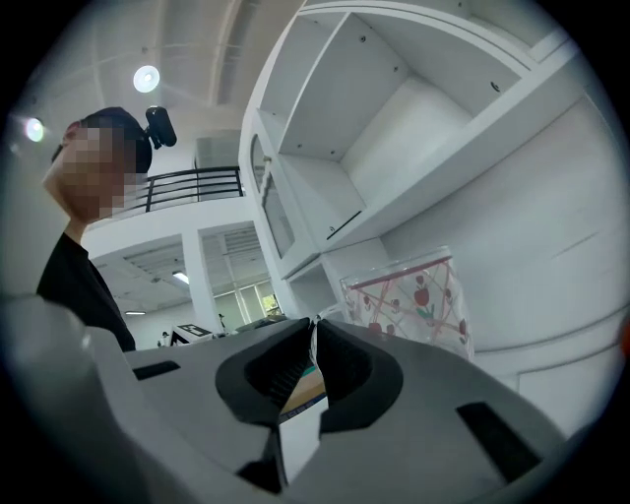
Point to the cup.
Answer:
(413, 300)

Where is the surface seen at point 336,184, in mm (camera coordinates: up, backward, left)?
(202, -442, -64)

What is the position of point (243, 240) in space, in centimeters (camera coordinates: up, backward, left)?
(16.0, -267.1, 137.1)

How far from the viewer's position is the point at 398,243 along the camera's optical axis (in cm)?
41.3

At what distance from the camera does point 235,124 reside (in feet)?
7.935

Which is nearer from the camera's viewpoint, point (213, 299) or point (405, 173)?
point (405, 173)

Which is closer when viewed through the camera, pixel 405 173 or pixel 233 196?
pixel 405 173

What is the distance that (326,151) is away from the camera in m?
0.438

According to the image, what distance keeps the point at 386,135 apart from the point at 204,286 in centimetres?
199.1

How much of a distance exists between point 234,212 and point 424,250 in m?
2.212

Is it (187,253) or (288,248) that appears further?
(187,253)

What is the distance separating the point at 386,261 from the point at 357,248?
0.374 ft

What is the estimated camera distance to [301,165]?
405 mm

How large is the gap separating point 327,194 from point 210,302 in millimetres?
1755

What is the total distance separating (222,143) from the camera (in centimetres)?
261.7

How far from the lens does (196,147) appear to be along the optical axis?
2339mm

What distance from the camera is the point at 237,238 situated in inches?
98.88

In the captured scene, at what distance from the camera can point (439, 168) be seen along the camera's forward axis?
0.122m
